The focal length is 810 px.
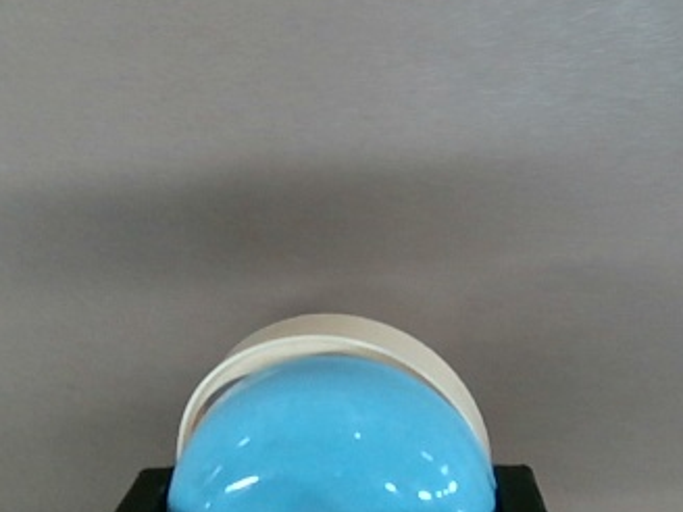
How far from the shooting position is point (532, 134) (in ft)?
0.701

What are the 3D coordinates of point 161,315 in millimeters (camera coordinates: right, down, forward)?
(-51, 17, 236)

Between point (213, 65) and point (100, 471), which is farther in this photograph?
point (100, 471)

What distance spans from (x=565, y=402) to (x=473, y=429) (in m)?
0.087

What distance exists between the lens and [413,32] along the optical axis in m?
0.214

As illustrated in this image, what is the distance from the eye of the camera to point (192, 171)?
8.98 inches

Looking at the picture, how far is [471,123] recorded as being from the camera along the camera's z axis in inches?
8.49

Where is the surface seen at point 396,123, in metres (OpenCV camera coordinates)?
(0.015, -0.036, 0.218)

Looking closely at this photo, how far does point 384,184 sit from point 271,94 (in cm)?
4.0

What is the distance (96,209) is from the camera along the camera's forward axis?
23.4 centimetres

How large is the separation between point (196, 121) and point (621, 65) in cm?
11.7

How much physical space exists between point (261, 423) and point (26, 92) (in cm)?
14.5

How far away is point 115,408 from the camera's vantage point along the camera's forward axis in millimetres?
242

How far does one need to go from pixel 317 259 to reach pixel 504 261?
52mm

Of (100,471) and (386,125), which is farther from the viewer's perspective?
(100,471)

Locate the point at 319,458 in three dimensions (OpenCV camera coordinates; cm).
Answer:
(-0.3, 3.1, 12.6)

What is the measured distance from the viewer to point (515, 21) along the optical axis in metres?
0.210

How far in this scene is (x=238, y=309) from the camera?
233mm

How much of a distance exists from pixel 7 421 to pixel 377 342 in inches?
5.74

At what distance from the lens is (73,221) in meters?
0.235
